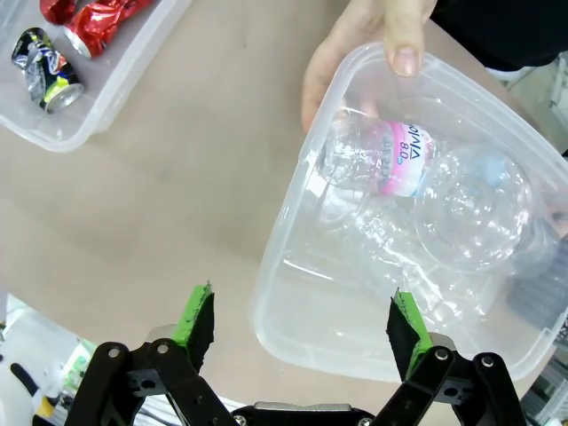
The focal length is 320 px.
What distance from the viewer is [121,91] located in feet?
1.020

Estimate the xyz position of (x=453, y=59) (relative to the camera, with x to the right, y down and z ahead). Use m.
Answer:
(0.226, -0.210, 0.351)

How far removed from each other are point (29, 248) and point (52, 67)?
0.233 m

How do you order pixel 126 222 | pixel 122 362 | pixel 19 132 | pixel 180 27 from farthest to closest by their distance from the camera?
pixel 126 222
pixel 180 27
pixel 19 132
pixel 122 362

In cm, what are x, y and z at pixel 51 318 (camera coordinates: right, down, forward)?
(-32.9, 14.2, 35.4)

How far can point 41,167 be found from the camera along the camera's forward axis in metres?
0.314

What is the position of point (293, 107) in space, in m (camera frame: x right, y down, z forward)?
(0.010, -0.122, 0.342)

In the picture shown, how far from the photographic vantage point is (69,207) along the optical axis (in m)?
0.330

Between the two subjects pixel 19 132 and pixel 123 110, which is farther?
pixel 123 110

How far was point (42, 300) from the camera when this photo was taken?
0.348 meters

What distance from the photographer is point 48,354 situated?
0.407 meters

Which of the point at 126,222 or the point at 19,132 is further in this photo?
the point at 126,222

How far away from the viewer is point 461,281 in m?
0.399

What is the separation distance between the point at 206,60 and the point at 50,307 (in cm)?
38.3

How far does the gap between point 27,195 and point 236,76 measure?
302mm

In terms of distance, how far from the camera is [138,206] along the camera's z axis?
34.2 centimetres

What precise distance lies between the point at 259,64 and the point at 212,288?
0.265 metres

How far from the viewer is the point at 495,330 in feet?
1.439

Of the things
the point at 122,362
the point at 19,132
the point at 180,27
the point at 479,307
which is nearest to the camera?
the point at 122,362

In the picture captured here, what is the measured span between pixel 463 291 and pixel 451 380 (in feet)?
1.255

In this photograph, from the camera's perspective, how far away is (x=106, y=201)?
335mm

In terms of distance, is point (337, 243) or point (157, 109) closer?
point (157, 109)

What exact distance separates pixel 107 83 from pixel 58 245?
230 mm
